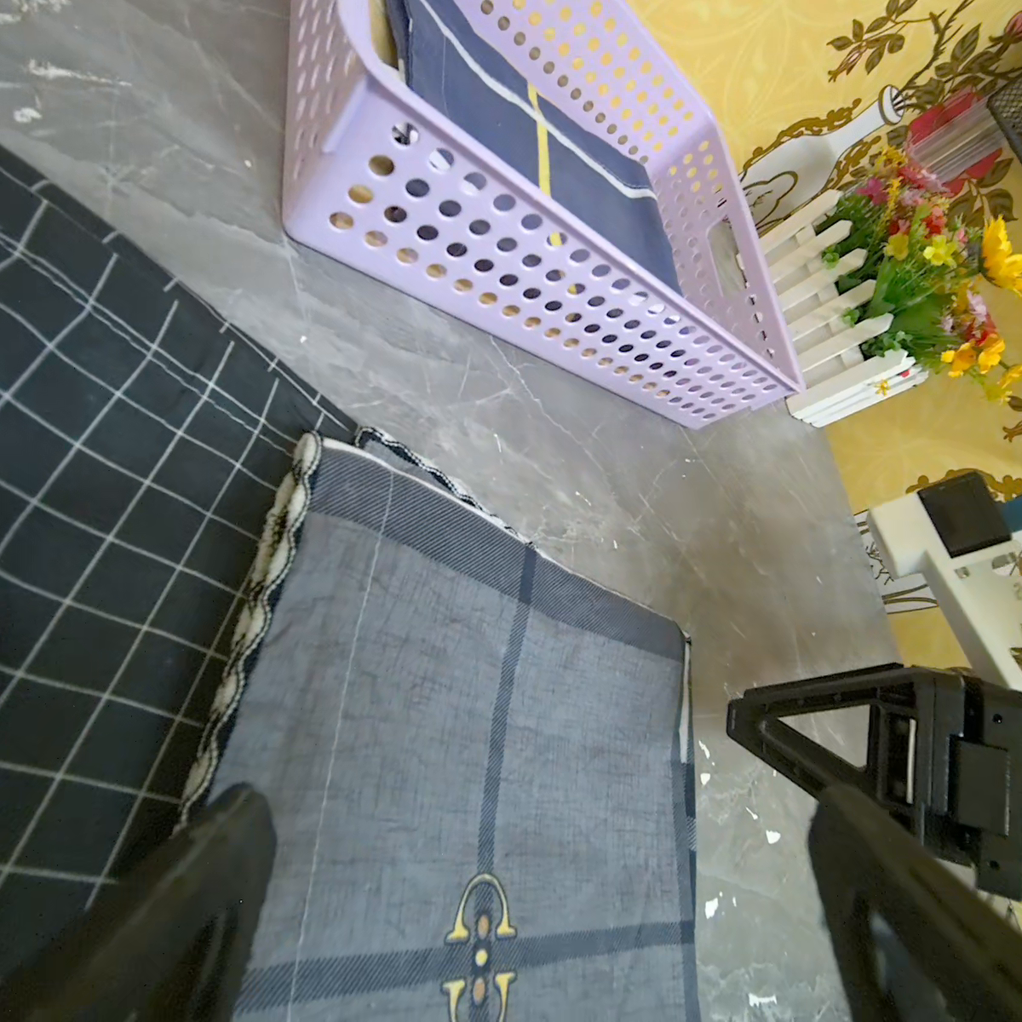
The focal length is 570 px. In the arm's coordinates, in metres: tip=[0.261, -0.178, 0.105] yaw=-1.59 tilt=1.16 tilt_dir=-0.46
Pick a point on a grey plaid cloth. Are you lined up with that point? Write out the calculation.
Grey plaid cloth: at (451, 700)
Going straight down, the gripper lands at: (295, 826)
Offset right in the image ≈ 0.049 m
Offset up in the image ≈ 0.037 m
Image right, in the arm's axes = (cos(yaw), sin(yaw)) = (cos(-1.59), sin(-1.59)) = (-0.019, -1.000)
Image up, in the arm's axes = (-sin(yaw), cos(yaw)) = (1.000, -0.019)
Move = offset right × image right + offset up × image up = 0.049 × (-0.019, -1.000) + 0.037 × (1.000, -0.019) = (0.036, -0.050) m
Target = tip + move = (0.261, -0.178) + (0.036, -0.050) = (0.297, -0.228) m
Length of the move = √(0.036² + (-0.050)²) = 0.062 m
Lined up (within 0.02 m)? 0.062 ≥ 0.02, so no
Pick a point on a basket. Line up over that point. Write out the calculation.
Basket: at (405, 200)
Going straight down, the gripper lands at: (295, 826)
Offset right in the image ≈ -0.014 m (measured parallel to the ground, though from here the point appears right of the landing spot)
Offset up in the image ≈ 0.193 m
Image right, in the arm's axes = (cos(yaw), sin(yaw)) = (cos(-1.59), sin(-1.59)) = (-0.019, -1.000)
Image up, in the arm's axes = (-sin(yaw), cos(yaw)) = (1.000, -0.019)
Move = offset right × image right + offset up × image up = -0.014 × (-0.019, -1.000) + 0.193 × (1.000, -0.019) = (0.193, 0.010) m
Target = tip + move = (0.261, -0.178) + (0.193, 0.010) = (0.454, -0.168) m
Length of the move = √(0.193² + 0.010²) = 0.193 m
Lined up before the move (within 0.02 m)? 0.193 ≥ 0.02, so no
